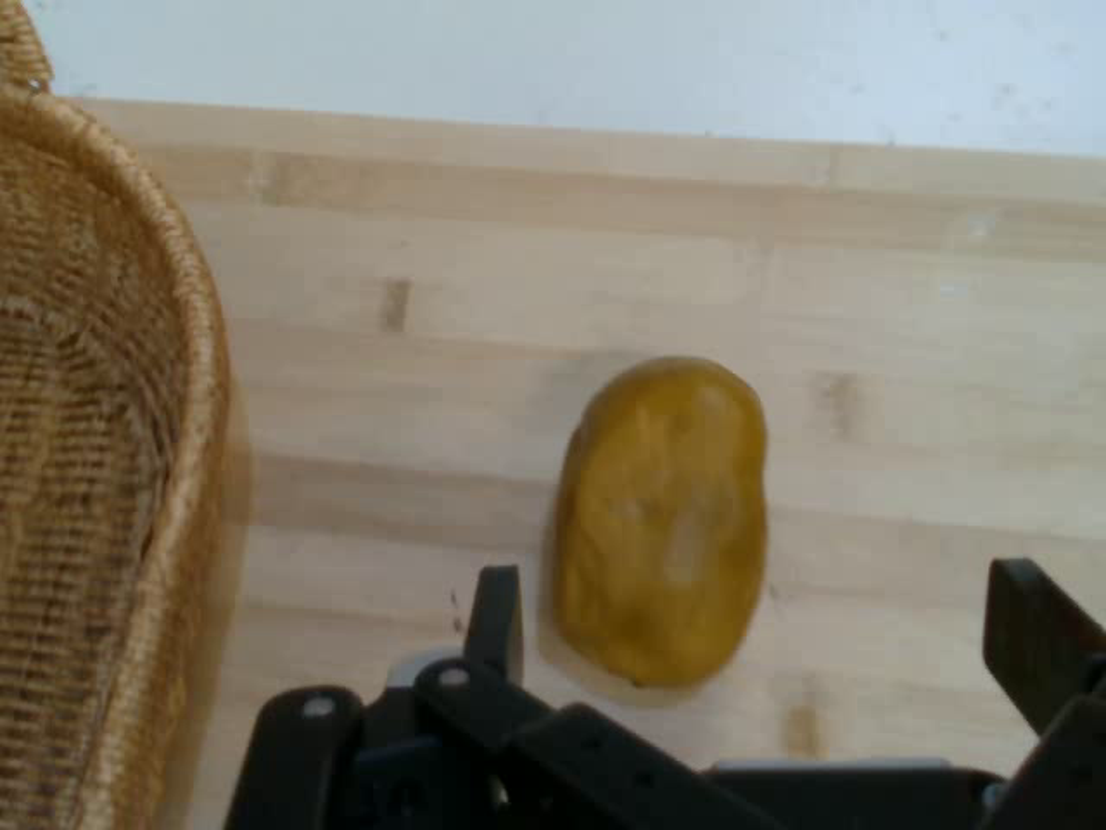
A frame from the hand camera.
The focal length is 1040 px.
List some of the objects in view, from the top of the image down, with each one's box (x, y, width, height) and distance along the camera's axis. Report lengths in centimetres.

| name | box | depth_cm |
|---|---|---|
| brown wicker basket | [0, 0, 226, 830] | 35.2 |
| light wooden board | [88, 102, 1018, 726] | 36.2 |
| yellow-brown potato | [553, 358, 214, 327] | 27.1 |

